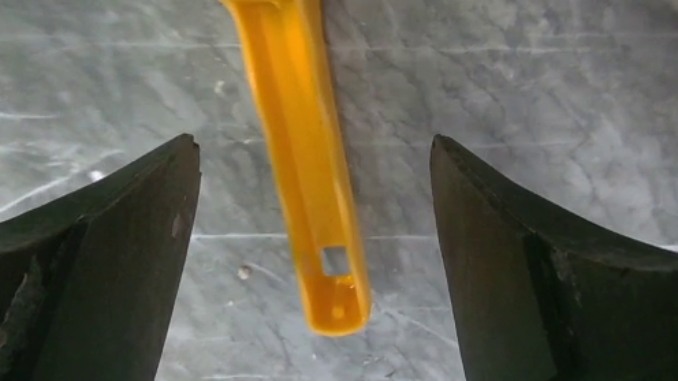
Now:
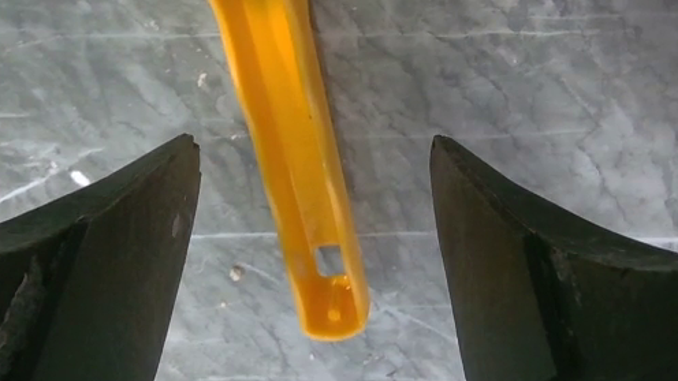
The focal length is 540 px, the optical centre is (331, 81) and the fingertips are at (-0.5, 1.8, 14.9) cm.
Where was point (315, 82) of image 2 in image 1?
[325, 90]
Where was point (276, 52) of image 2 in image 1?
[290, 62]
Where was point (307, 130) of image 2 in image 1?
[317, 135]
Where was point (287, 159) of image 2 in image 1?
[297, 163]
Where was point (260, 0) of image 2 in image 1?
[277, 13]
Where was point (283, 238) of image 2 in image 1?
[292, 238]
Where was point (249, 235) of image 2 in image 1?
[258, 236]
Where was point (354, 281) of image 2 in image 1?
[358, 280]
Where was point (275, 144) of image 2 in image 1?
[286, 148]
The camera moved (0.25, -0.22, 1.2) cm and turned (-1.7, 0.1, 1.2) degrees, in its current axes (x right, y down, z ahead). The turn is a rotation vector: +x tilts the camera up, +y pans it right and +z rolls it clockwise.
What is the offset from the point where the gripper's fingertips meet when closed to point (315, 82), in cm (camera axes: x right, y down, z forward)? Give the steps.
In image 1: (325, 90)
Lens distortion: small
Without the rotation = (325, 90) rotated by (1.7, -0.1, -1.2) degrees = (324, 74)
Disparity in x = 324 - 315 = 9 px, too small to triangulate
Depth: about 14.4 cm
Right of the camera = (x - centre x) * depth / focal length = (315 - 331) * 14.4 / 540 = -0.4 cm
Down from the camera = (y - centre y) * depth / focal length = (82 - 81) * 14.4 / 540 = 0.0 cm
From the fingertips = (right, down, depth) - fingertips = (-0.4, 0.0, 14.4) - (-0.5, 1.8, 14.9) = (0.1, -1.8, -0.5) cm
Would closing now pinch that exact spot? maybe
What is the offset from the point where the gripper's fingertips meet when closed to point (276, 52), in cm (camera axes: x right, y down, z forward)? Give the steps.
In image 1: (290, 62)
Lens distortion: small
Without the rotation = (290, 62) rotated by (1.7, -0.1, -1.2) degrees = (288, 47)
Disparity in x = 288 - 276 = 12 px
Pixels from centre = 288 - 331 = -43 px
Depth = (focal length * move right - pixels from centre * move ahead) / disparity = (540 * 0.25 - (-43) * 1.2) / 12 = (135 - (-51.6)) / 12 = 186.6 / 12 = 15.5 cm
Right of the camera = (x - centre x) * depth / focal length = (276 - 331) * 15.5 / 540 = -1.6 cm
Down from the camera = (y - centre y) * depth / focal length = (52 - 81) * 15.5 / 540 = -0.8 cm
From the fingertips = (right, down, depth) - fingertips = (-1.6, -0.8, 15.5) - (-0.5, 1.8, 14.9) = (-1.1, -2.6, 0.6) cm
Would closing now pinch that exact spot? no
